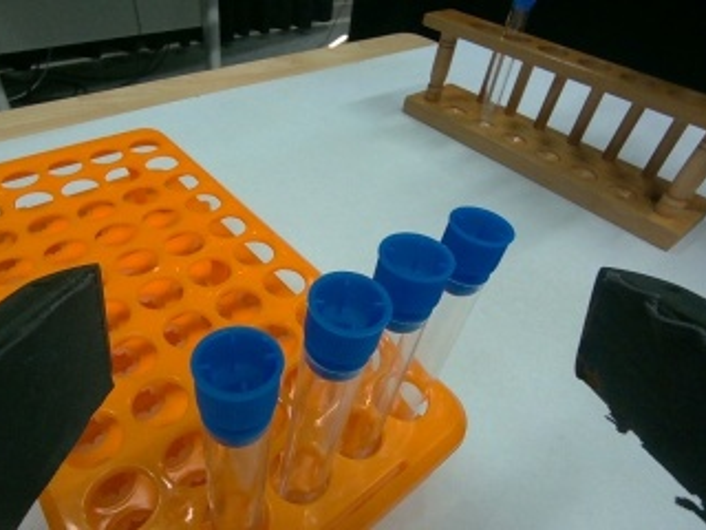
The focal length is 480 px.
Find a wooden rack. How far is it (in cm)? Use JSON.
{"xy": [656, 206], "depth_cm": 32.3}
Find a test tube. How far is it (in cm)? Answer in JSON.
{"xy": [237, 361], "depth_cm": 8.8}
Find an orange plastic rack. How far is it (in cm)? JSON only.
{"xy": [111, 202], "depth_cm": 23.4}
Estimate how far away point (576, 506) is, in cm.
18.8
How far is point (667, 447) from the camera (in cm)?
7.0
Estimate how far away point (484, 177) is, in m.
0.37
